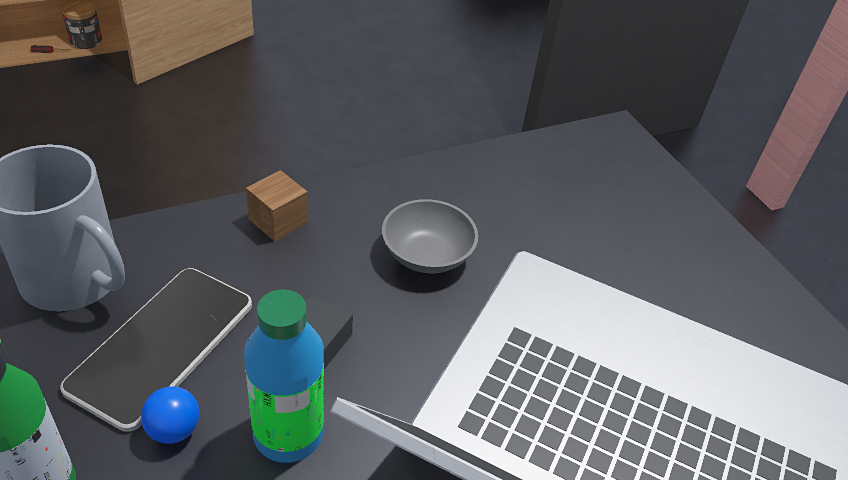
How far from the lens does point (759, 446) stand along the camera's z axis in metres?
0.61

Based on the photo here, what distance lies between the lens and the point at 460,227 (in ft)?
2.44

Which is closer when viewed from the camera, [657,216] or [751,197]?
[657,216]

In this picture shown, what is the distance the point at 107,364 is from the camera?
0.61m

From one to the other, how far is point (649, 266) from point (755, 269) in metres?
0.10

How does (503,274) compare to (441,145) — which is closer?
(503,274)

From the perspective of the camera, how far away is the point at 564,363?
64.5cm

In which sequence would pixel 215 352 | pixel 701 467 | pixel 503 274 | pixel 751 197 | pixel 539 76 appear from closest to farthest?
pixel 701 467 < pixel 215 352 < pixel 503 274 < pixel 539 76 < pixel 751 197

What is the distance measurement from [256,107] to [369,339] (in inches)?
58.65

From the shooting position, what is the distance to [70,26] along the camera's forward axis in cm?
209.6

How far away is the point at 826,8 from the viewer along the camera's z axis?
2.73 m

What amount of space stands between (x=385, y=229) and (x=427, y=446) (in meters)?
0.34

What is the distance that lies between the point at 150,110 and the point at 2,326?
1450mm

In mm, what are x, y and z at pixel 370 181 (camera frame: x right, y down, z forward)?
(-54, -59, 803)

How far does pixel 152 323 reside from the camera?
64.3 cm

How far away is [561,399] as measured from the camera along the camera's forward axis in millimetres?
620

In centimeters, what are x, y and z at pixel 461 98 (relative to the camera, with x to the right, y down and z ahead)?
(10.1, -38.0, 214.9)
